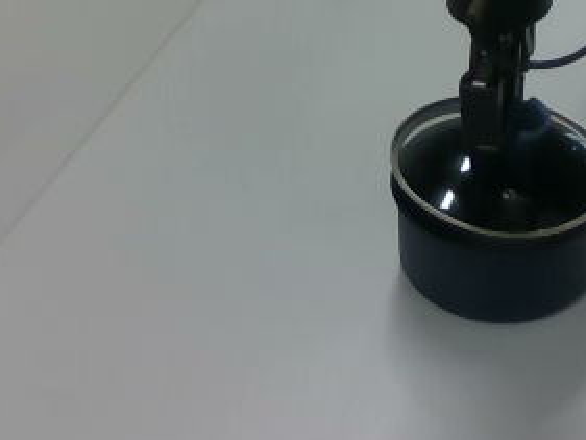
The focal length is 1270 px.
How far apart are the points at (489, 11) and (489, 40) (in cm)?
2.3
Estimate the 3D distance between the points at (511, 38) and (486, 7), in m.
0.051
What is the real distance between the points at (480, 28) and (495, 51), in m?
0.020
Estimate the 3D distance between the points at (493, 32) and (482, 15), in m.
0.014
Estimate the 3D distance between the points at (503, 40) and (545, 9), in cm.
3.5
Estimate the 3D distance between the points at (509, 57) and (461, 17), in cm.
5.1
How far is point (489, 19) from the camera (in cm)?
84.9
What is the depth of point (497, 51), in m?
0.861
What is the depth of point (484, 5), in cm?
84.3
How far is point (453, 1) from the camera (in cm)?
86.1
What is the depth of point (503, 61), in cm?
86.8
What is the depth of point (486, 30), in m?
0.854
